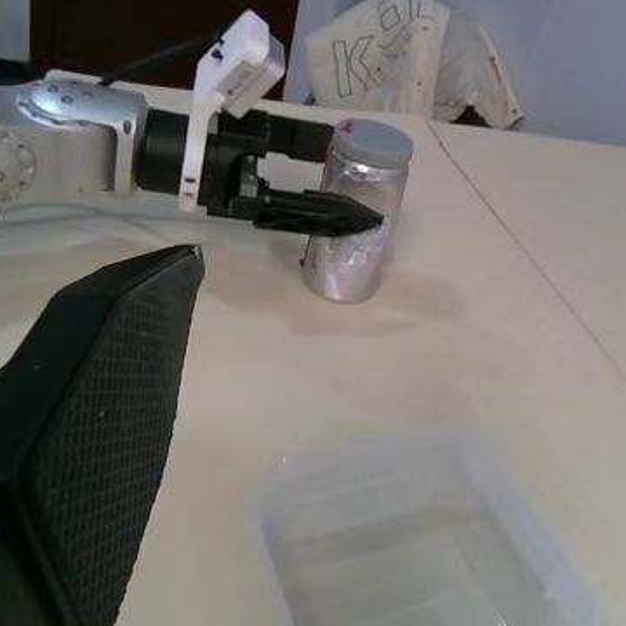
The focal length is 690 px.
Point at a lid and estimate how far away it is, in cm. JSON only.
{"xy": [367, 141], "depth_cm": 41.8}
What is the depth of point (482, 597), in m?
0.291
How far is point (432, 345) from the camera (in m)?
0.434
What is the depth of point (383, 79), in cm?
148.0
